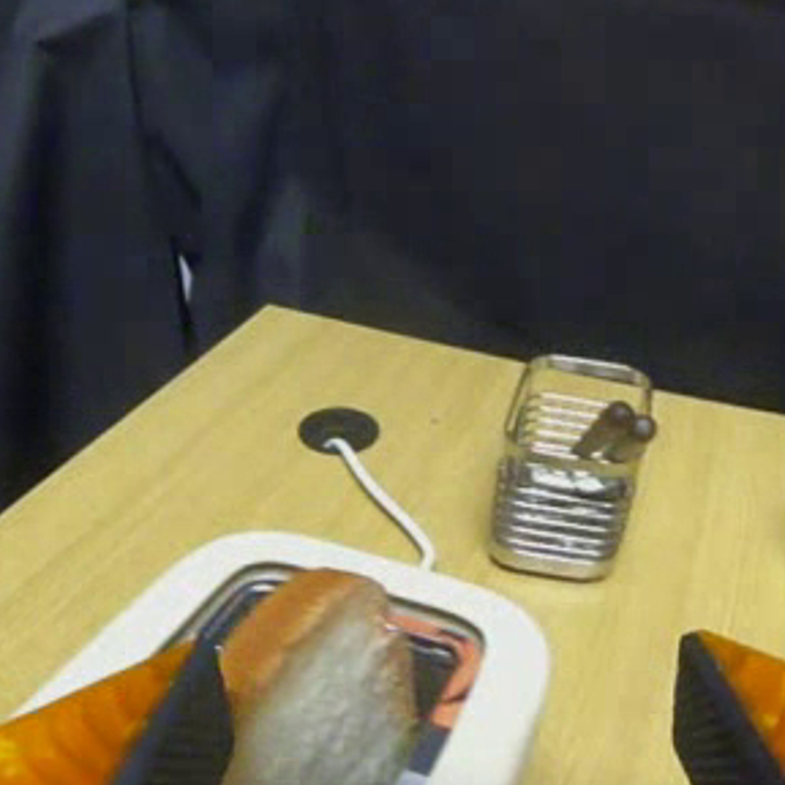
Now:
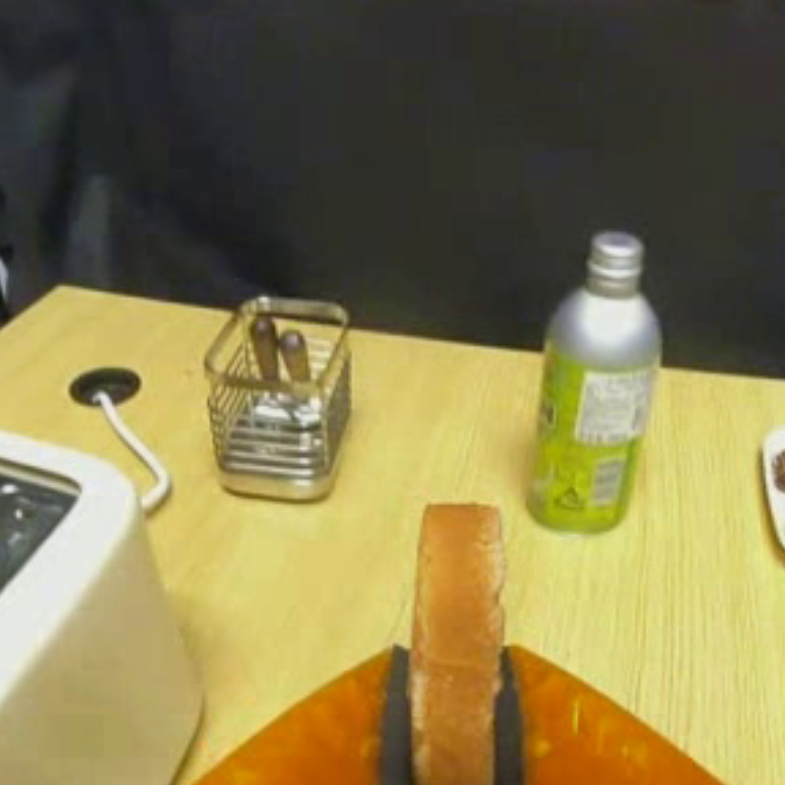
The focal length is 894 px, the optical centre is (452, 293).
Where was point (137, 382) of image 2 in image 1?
[376, 428]
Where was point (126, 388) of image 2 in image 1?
[364, 433]
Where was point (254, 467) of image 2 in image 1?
[535, 542]
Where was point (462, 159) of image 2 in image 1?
[730, 201]
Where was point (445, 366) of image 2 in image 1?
[709, 428]
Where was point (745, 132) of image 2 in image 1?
out of view
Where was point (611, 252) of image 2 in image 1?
out of view
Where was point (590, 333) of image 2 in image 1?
out of view
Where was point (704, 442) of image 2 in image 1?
out of view
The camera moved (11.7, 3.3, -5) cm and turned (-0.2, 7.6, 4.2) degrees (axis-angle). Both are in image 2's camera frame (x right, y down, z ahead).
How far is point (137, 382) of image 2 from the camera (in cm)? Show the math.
In image 1: (376, 428)
Lens distortion: too large to triangulate
Depth ≈ 64.5 cm
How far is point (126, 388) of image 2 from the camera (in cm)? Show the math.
In image 1: (364, 433)
Lens distortion: too large to triangulate
Depth ≈ 63.6 cm
